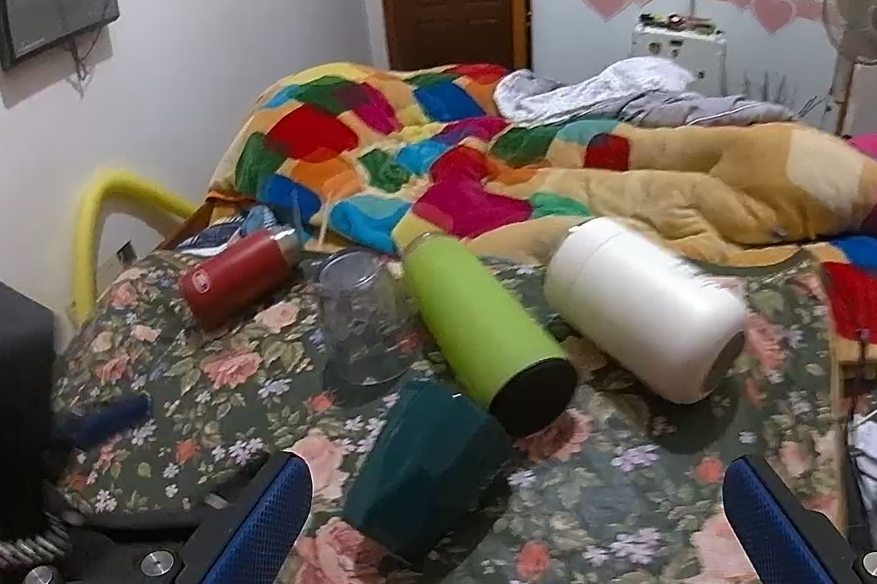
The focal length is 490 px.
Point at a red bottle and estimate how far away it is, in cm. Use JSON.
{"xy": [238, 278], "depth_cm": 40.6}
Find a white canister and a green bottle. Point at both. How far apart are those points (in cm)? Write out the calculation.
White canister: pixel (644, 309), depth ≈ 29.7 cm
Green bottle: pixel (485, 329), depth ≈ 30.8 cm
Gap across the image ≈ 9.9 cm
Depth gap = 30.8 - 29.7 = 1.1 cm
Distance = sqrt(gap across the image^2 + depth gap^2) = sqrt(9.9^2 + 1.1^2) = 10.0 cm
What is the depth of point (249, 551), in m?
0.082
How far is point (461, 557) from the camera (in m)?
0.258
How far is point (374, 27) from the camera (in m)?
2.504
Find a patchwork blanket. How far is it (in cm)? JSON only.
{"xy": [449, 154], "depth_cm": 77.3}
